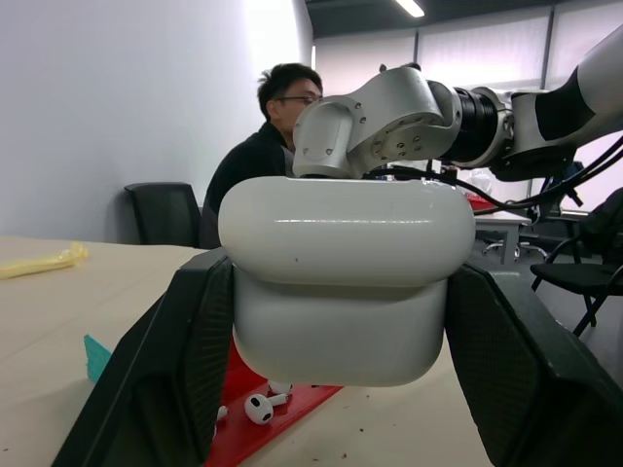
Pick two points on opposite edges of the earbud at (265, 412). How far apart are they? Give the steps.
Actual size: about 1.5 cm
Endpoints: (265, 397), (265, 423)
Size in pixels = 423 - 397 = 26 px
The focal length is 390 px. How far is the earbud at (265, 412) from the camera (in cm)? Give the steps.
Depth = focal length * actual size / size in pixels = 390 * 1.5 / 26 = 22.5 cm
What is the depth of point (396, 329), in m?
0.083
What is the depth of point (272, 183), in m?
0.084
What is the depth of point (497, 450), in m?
0.069
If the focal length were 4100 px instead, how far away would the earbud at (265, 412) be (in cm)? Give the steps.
Depth = focal length * actual size / size in pixels = 4100 * 1.5 / 26 = 236.5 cm
